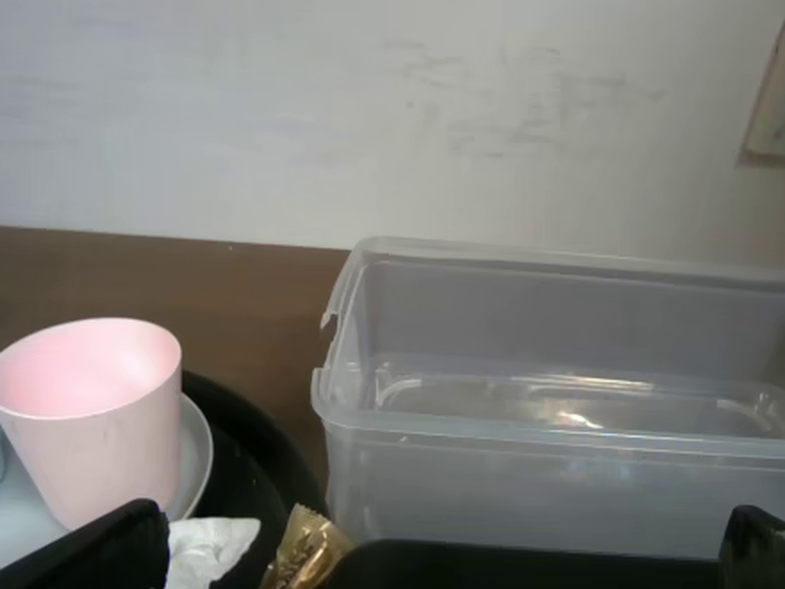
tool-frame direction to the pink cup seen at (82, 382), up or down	Down
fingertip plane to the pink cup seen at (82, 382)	7.2 inches
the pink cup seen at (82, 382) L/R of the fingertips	Left
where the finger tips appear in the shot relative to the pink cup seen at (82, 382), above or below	Below
